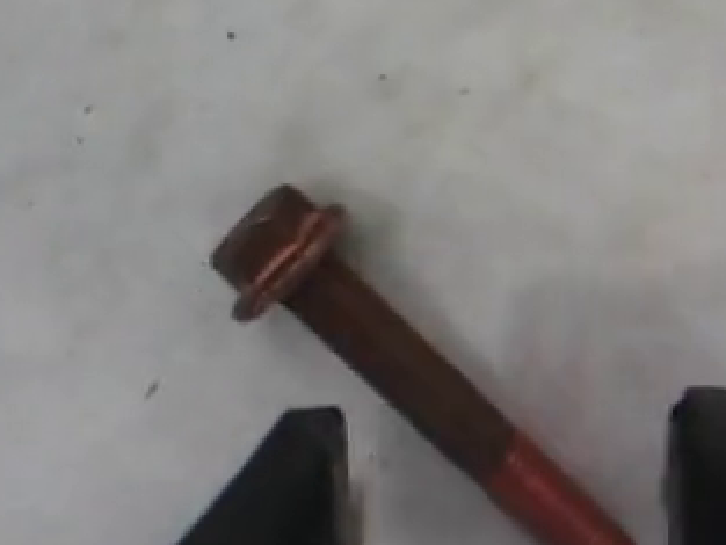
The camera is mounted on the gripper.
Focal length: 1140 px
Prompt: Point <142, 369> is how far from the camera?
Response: 16 cm

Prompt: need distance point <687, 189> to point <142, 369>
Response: 8 cm

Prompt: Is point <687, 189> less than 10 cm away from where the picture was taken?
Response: No

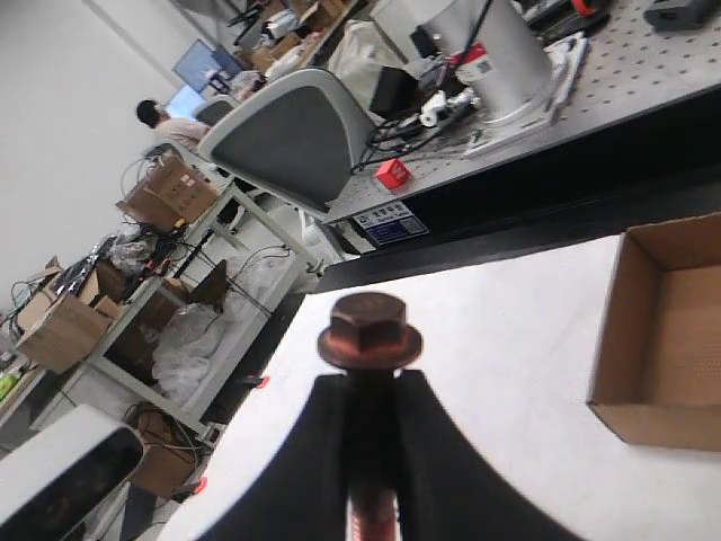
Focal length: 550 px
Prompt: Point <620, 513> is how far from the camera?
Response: 34 cm

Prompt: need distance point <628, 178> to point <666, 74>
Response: 10 cm

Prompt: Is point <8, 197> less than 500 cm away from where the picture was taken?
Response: Yes

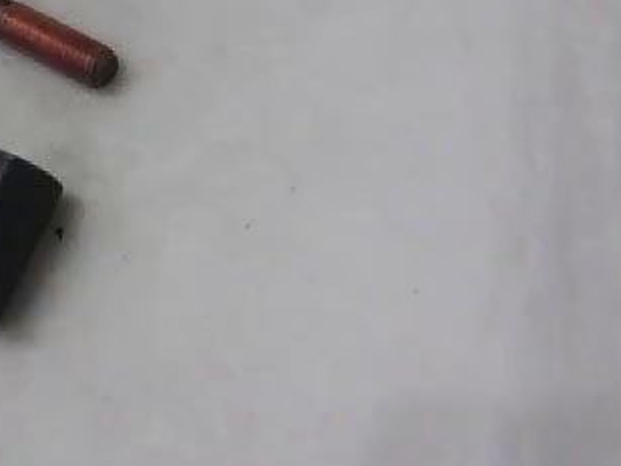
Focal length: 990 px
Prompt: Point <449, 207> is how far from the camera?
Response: 18 cm

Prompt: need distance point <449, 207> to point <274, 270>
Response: 3 cm

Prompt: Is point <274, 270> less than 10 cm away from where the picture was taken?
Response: No

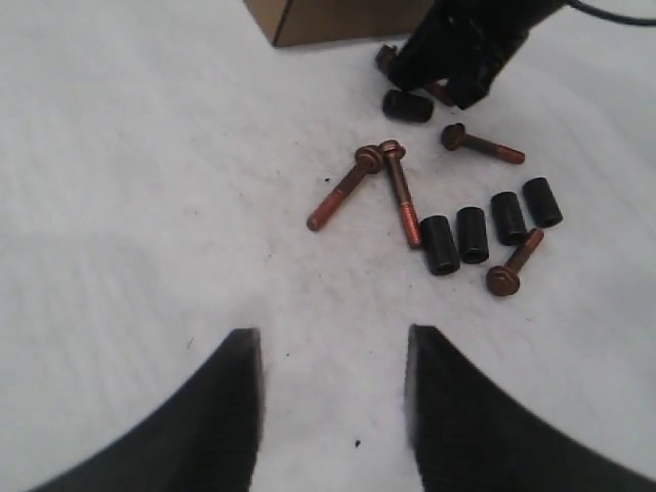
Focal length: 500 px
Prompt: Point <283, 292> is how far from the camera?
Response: 27 cm

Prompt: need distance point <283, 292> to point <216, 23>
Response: 20 cm

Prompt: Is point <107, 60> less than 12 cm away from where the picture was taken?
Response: No

